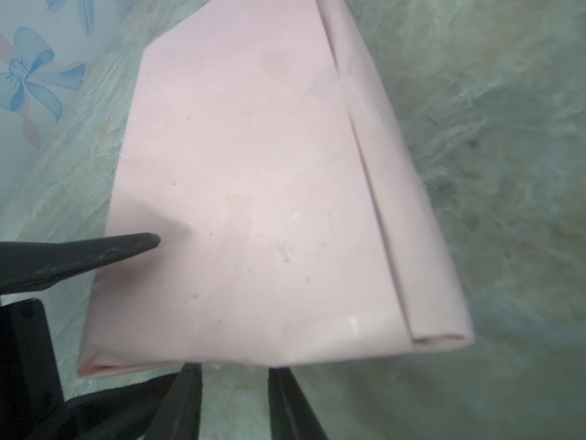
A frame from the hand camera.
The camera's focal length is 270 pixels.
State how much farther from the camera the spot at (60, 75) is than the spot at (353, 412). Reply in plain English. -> Close to 32.1 cm.
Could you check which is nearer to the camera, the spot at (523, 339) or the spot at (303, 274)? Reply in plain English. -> Looks like the spot at (303, 274).
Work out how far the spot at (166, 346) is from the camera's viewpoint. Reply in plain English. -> Around 9.0 cm.
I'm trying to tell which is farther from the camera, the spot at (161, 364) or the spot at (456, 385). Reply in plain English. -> That's the spot at (456, 385).
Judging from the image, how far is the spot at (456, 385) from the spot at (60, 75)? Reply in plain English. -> About 70.1 cm apart.
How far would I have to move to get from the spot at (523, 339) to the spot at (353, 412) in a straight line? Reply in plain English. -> Around 7.3 cm, point to point.
